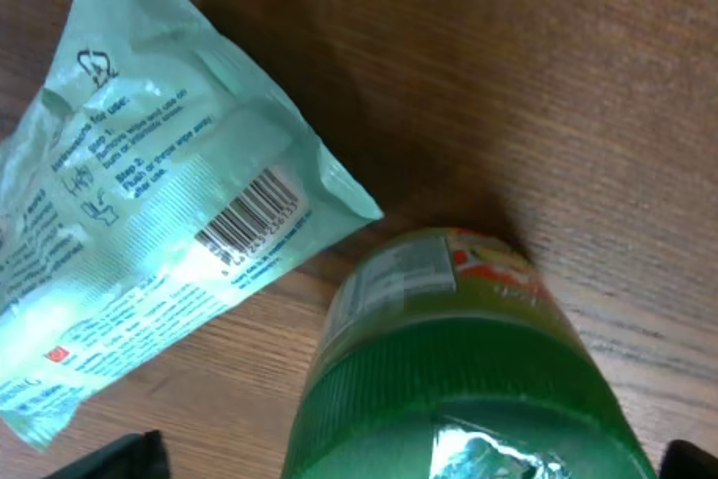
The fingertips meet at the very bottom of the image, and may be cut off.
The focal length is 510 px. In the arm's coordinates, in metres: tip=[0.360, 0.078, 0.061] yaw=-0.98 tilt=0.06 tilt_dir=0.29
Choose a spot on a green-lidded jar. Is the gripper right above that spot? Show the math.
Green-lidded jar: at (468, 462)
Where the gripper would land: (398, 468)
Error right in the picture: about 0.010 m
Error up in the picture: about 0.014 m
Picture right, in the arm's axes = (cos(yaw), sin(yaw)) = (cos(-0.98), sin(-0.98)) = (0.557, -0.830)
Picture up, in the arm's axes = (-sin(yaw), cos(yaw)) = (0.830, 0.557)
Move = error right * picture right + error up * picture up = 0.010 * (0.557, -0.830) + 0.014 * (0.830, 0.557) = (0.017, -0.001) m
Target = tip + move = (0.360, 0.078) + (0.017, -0.001) = (0.377, 0.077) m
Distance to move = sqrt(0.017^2 + (-0.001)^2) = 0.017 m
Lined up (within 0.02 m)? 0.017 < 0.02, so yes
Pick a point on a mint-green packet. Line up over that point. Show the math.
Mint-green packet: at (164, 189)
Where the gripper would land: (398, 468)
Error right in the picture: about -0.051 m
Error up in the picture: about 0.045 m
Picture right, in the arm's axes = (cos(yaw), sin(yaw)) = (cos(-0.98), sin(-0.98)) = (0.557, -0.830)
Picture up, in the arm's axes = (-sin(yaw), cos(yaw)) = (0.830, 0.557)
Move = error right * picture right + error up * picture up = -0.051 * (0.557, -0.830) + 0.045 * (0.830, 0.557) = (0.009, 0.067) m
Target = tip + move = (0.360, 0.078) + (0.009, 0.067) = (0.369, 0.145) m
Distance to move = sqrt(0.009^2 + 0.067^2) = 0.068 m
Lined up before moving (within 0.02 m)? 0.068 >= 0.02, so no
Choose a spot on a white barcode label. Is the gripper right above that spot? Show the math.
White barcode label: at (263, 212)
Where the gripper would land: (398, 468)
Error right in the picture: about -0.031 m
Error up in the picture: about 0.038 m
Picture right, in the arm's axes = (cos(yaw), sin(yaw)) = (cos(-0.98), sin(-0.98)) = (0.557, -0.830)
Picture up, in the arm's axes = (-sin(yaw), cos(yaw)) = (0.830, 0.557)
Move = error right * picture right + error up * picture up = -0.031 * (0.557, -0.830) + 0.038 * (0.830, 0.557) = (0.014, 0.047) m
Target = tip + move = (0.360, 0.078) + (0.014, 0.047) = (0.374, 0.125) m
Distance to move = sqrt(0.014^2 + 0.047^2) = 0.049 m
Lined up (within 0.02 m)? 0.049 >= 0.02, so no
